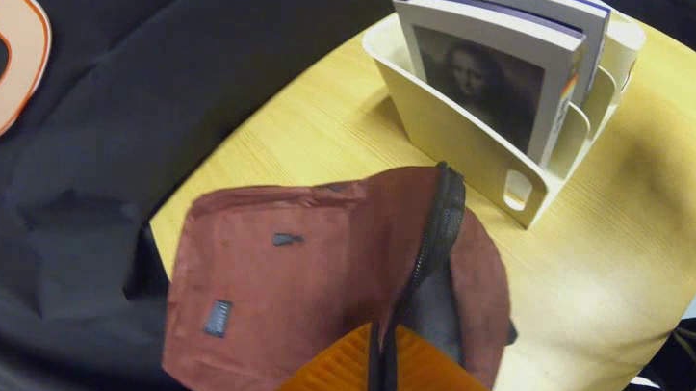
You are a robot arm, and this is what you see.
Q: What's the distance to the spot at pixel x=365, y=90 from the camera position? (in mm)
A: 529mm.
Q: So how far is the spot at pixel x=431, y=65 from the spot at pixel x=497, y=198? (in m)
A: 0.192m.
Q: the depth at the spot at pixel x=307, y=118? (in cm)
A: 54.5cm.
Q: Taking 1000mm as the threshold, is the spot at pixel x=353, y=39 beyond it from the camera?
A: No.
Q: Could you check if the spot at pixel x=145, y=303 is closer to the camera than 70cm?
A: Yes.
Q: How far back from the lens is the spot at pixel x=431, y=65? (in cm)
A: 28.7cm.
